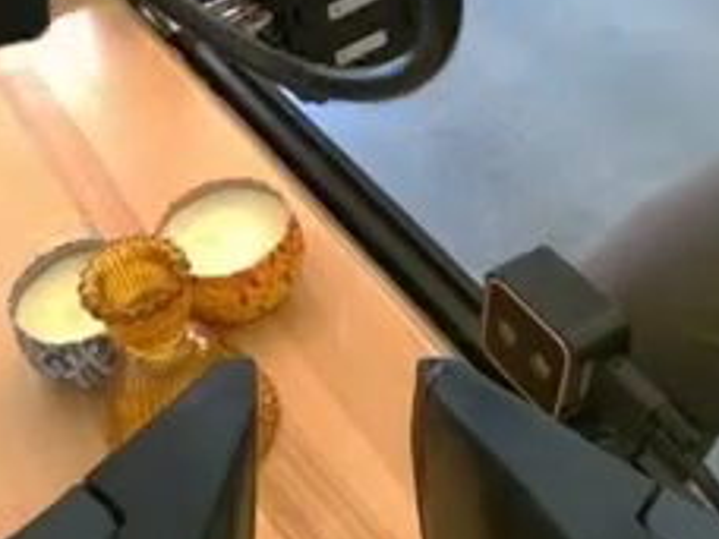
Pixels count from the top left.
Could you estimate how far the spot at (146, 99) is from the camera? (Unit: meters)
0.548
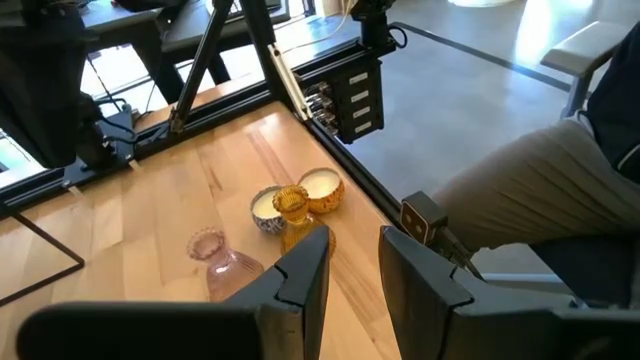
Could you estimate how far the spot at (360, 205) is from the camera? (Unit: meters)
0.435
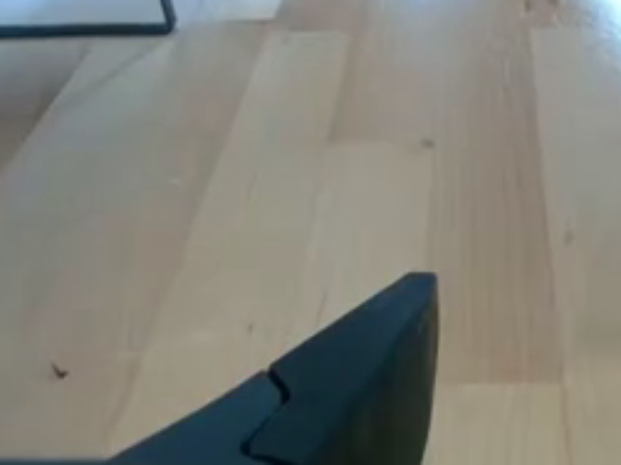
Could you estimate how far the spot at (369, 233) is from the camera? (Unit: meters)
0.319
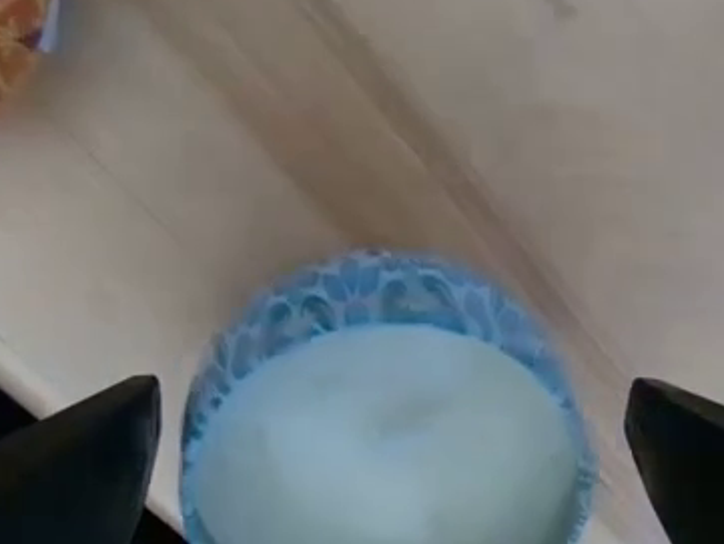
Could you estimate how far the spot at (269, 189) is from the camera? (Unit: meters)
0.113
